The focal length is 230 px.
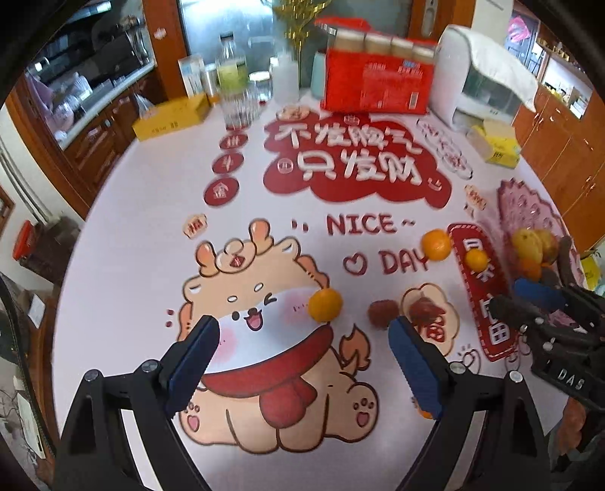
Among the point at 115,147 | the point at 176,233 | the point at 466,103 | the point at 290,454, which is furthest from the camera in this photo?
the point at 115,147

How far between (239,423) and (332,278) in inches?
7.35

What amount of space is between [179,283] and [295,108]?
43.4 cm

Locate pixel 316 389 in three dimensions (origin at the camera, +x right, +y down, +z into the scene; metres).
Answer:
(0.015, 0.130, 0.199)

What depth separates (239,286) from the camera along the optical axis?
0.251m

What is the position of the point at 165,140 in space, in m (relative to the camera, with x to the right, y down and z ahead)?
(-0.306, -0.261, 0.410)

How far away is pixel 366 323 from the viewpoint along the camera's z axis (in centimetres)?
23.1

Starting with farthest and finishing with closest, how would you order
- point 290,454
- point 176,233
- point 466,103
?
point 466,103 → point 176,233 → point 290,454

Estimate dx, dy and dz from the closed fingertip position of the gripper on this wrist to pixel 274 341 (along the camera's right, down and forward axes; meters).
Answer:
(-0.027, 0.051, 0.092)

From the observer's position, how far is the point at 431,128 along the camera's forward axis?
43.2 centimetres

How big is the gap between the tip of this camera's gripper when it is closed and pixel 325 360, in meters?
0.110

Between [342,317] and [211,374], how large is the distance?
0.149 m

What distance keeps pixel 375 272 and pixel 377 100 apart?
39.8cm

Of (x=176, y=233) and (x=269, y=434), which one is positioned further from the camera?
(x=176, y=233)

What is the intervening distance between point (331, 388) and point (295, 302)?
97mm

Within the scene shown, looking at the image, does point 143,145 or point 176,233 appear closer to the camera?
point 176,233

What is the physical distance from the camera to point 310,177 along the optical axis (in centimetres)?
33.2

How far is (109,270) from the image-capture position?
0.258 m

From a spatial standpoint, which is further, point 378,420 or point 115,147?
point 115,147

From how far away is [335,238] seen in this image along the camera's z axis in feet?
0.918

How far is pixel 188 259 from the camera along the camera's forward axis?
267 mm

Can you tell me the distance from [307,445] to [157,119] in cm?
64.0

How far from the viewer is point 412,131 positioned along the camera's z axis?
0.414 m

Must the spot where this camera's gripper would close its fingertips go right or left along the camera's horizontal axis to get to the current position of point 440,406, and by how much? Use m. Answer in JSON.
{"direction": "right", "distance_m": 0.047}

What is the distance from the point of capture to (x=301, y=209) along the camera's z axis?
30.2 cm

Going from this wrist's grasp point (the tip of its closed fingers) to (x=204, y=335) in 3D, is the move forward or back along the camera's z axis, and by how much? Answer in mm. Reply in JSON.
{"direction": "back", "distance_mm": 35}

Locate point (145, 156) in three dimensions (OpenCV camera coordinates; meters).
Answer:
(-0.334, -0.214, 0.385)
